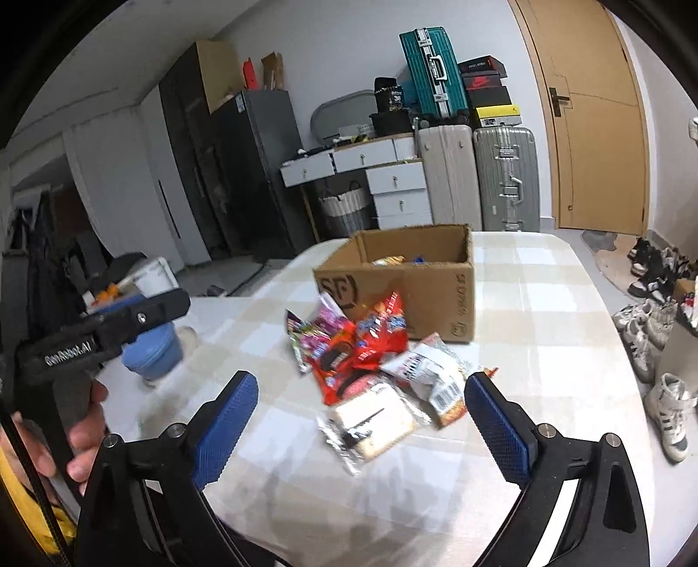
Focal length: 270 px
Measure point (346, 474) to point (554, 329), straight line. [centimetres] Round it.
33 cm
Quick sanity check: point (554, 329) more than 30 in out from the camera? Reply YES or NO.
NO
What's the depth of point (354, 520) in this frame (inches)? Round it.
7 in
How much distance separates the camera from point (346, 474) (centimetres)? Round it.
23 cm
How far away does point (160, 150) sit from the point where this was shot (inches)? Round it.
90 in
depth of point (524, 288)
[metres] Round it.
0.41 m
